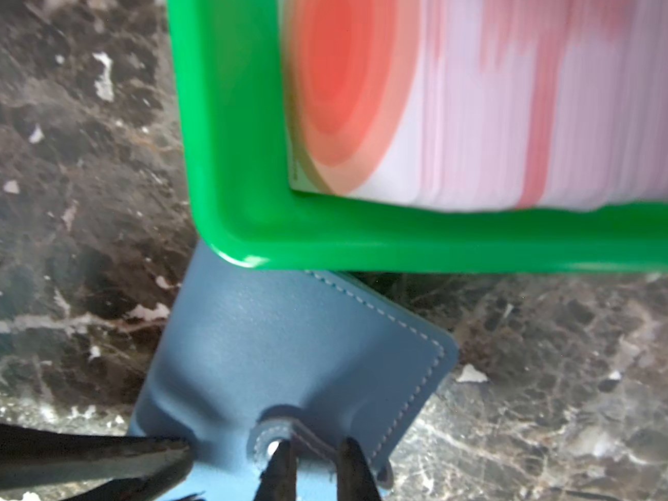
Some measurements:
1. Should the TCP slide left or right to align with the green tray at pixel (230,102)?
Looks like left.
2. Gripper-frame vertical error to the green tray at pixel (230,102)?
In the gripper frame, the vertical correction needed to align with the green tray at pixel (230,102) is 8.3 cm up.
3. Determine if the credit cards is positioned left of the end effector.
no
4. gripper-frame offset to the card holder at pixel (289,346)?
About 0.7 cm to the left, 2.5 cm up and 1.3 cm forward.
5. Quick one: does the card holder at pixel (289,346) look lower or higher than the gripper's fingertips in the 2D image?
In the 2D image, the card holder at pixel (289,346) appears higher than the gripper's fingertips.
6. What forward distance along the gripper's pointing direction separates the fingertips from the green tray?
Roughly 1.0 cm.
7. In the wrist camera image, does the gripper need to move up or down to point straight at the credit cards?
Go up to aim at the credit cards.
